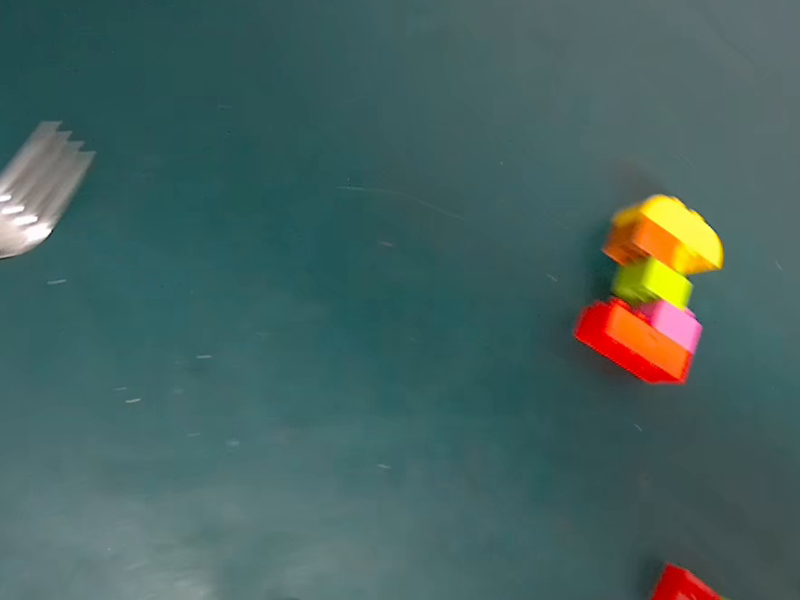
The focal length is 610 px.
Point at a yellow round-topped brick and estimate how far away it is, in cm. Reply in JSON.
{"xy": [703, 253], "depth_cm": 36.9}
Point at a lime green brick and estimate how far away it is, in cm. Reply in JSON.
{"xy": [649, 279], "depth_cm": 35.9}
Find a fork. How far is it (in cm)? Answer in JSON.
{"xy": [14, 216], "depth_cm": 27.8}
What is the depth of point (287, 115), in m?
0.328
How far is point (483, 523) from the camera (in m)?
0.347
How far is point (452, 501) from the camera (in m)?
0.342
